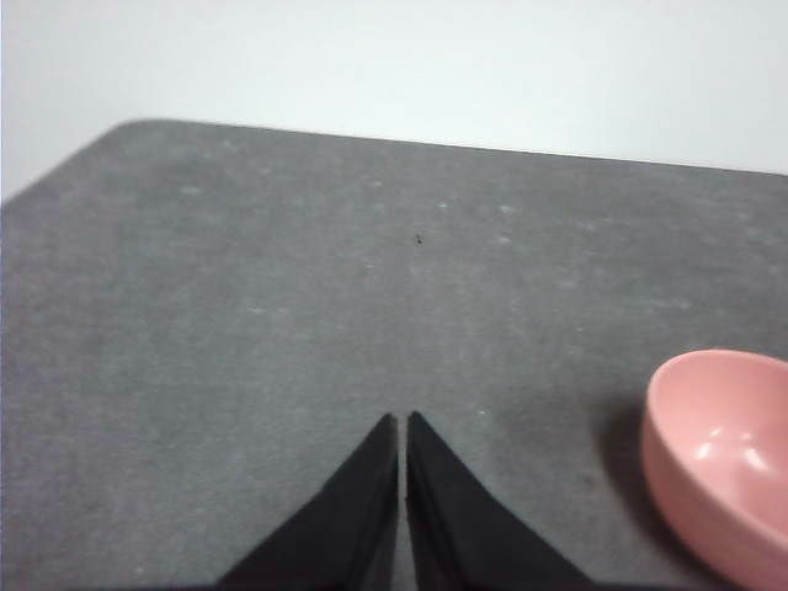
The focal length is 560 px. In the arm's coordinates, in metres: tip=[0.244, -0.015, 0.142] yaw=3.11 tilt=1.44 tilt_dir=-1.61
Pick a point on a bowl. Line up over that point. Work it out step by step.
Bowl: pixel (720, 462)
Where the gripper would land: below the image
Error right in the image ≈ 0.171 m
Error up in the image ≈ 0.118 m
Image right, in the arm's axes = (cos(yaw), sin(yaw)) = (cos(3.11), sin(3.11)) = (-1.000, 0.032)
Image up, in the arm's axes = (-sin(yaw), cos(yaw)) = (-0.032, -1.000)
Move = error right × image right + error up × image up = 0.171 × (-1.000, 0.032) + 0.118 × (-0.032, -1.000) = (-0.175, -0.113) m
New position = tip + move = (0.244, -0.015) + (-0.175, -0.113) = (0.069, -0.128) m
Length of the move = √((-0.175)² + (-0.113)²) = 0.208 m
Lined up already (within 0.02 m)? 0.208 ≥ 0.02, so no
